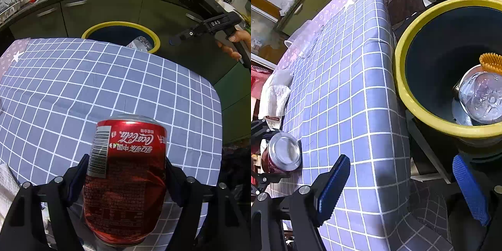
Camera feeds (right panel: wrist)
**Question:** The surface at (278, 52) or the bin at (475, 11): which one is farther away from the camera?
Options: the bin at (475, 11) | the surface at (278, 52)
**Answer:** the surface at (278, 52)

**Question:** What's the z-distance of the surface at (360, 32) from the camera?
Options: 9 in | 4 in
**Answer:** 9 in

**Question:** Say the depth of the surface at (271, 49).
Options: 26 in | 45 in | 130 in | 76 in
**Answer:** 45 in

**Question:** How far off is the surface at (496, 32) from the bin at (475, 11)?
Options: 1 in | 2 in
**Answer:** 2 in

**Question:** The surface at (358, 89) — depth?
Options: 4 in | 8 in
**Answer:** 8 in

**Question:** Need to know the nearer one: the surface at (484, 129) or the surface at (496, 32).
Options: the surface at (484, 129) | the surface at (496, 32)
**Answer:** the surface at (484, 129)

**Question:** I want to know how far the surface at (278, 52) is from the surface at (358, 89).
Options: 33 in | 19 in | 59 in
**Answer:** 59 in

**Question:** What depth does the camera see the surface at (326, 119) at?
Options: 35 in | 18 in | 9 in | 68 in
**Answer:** 9 in

